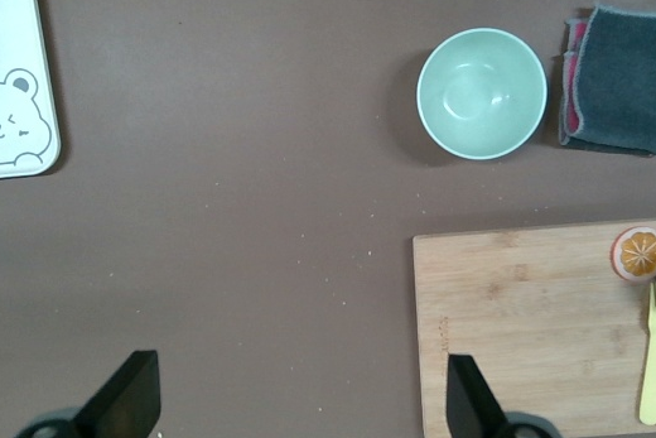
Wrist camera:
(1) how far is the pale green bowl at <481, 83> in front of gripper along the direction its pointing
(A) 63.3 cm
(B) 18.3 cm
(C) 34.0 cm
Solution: (C)
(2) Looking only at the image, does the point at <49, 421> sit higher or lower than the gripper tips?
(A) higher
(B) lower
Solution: (B)
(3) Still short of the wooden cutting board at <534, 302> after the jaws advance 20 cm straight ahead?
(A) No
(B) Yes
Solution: (B)
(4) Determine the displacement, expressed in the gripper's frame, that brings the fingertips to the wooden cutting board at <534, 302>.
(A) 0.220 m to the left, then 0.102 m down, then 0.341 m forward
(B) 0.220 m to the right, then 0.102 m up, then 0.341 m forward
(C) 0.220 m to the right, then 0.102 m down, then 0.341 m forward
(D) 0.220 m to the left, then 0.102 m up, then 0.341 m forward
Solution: (C)
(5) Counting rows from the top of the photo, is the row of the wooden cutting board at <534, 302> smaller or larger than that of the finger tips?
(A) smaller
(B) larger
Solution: (A)
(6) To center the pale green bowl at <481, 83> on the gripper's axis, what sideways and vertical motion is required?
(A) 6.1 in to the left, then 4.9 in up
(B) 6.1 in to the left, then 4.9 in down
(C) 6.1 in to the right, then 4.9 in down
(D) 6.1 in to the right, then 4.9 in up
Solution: (D)
